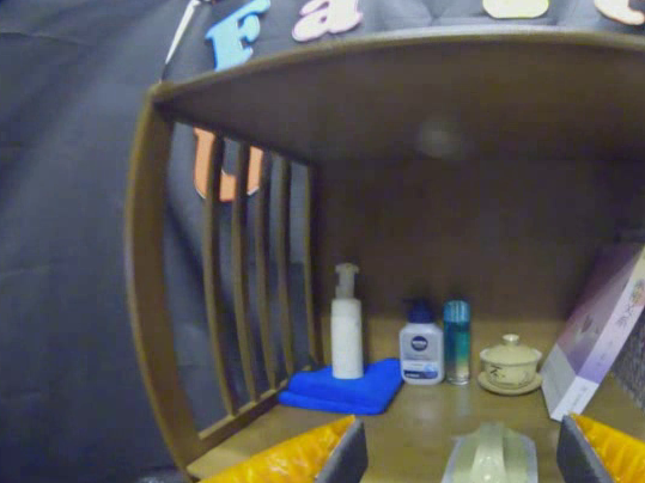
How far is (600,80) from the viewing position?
0.690 feet

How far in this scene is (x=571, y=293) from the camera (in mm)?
427

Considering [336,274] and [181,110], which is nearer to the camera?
[181,110]

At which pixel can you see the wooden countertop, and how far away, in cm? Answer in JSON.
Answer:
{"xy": [413, 445], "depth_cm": 32.5}

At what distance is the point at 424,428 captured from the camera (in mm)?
359

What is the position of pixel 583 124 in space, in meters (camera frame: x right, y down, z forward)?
(0.245, -0.144, 0.304)

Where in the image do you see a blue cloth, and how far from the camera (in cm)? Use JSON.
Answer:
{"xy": [342, 390], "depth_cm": 43.3}

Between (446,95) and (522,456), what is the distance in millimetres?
344

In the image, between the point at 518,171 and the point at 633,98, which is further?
the point at 518,171

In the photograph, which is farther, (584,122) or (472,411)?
(472,411)

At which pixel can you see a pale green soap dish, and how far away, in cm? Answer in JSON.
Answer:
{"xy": [490, 476], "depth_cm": 19.9}

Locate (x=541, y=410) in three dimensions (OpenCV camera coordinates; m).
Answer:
(0.237, 0.228, 0.351)

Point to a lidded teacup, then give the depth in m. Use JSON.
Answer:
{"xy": [511, 364], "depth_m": 0.399}

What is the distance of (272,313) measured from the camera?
1.735ft

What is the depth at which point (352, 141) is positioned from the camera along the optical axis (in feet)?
1.50

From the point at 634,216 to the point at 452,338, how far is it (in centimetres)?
31.7

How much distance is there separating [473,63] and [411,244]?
331 mm

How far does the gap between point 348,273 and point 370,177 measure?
6.24 inches

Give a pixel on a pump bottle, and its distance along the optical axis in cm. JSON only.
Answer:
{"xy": [346, 325], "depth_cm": 52.6}

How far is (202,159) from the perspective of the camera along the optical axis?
3.583 ft

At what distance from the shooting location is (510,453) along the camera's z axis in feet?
0.71

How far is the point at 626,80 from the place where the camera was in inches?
7.73
